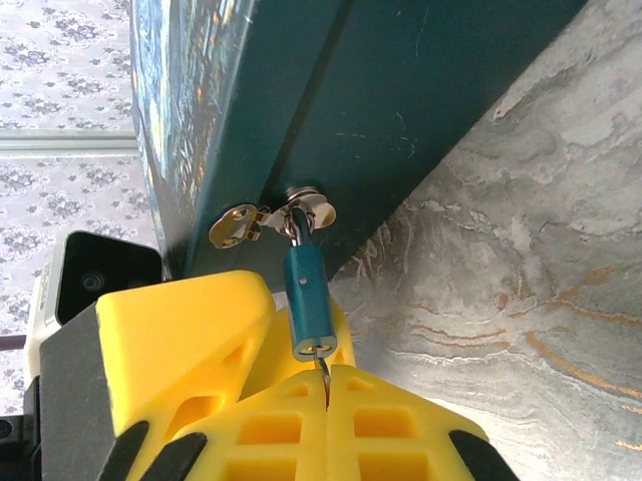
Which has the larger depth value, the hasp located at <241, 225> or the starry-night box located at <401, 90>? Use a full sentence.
When the hasp located at <241, 225> and the starry-night box located at <401, 90> are compared by camera distance, the farther is the hasp.
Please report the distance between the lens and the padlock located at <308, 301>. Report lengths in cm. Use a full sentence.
The z-distance from the camera to the padlock located at <308, 301> is 9.8 cm.
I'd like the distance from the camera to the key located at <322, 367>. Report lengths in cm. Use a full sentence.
Along the camera's viewing axis, the key located at <322, 367> is 9.5 cm out.
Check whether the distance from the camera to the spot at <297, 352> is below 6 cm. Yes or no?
No.
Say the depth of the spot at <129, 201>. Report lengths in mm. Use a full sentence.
The estimated depth of the spot at <129, 201> from the camera is 748 mm.
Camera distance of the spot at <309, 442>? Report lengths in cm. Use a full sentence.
From where the picture was taken, the spot at <309, 442> is about 6.1 cm away.
